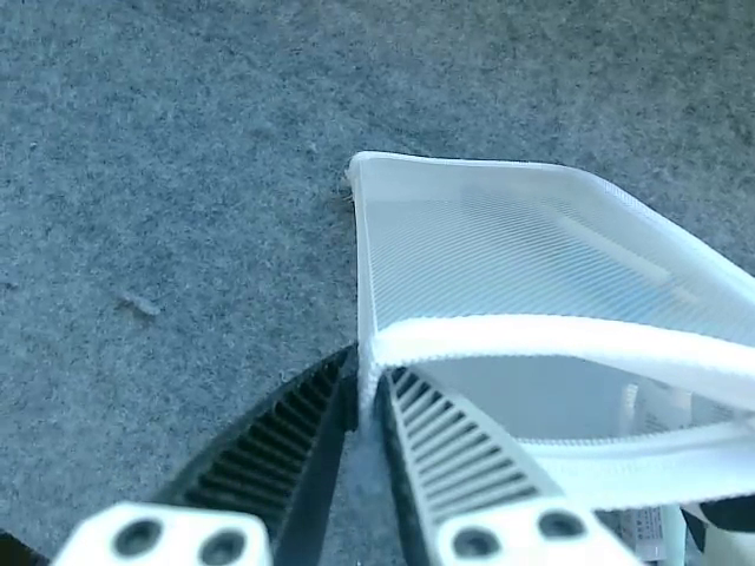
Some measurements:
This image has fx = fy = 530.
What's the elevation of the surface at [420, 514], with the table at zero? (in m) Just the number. 0.215
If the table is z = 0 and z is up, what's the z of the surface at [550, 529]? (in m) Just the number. 0.219
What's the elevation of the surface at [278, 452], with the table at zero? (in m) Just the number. 0.199
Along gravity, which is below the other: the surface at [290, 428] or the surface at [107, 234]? surface at [107, 234]
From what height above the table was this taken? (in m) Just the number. 0.298
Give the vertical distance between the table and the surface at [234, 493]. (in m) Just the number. 0.210
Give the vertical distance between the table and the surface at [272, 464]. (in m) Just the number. 0.201
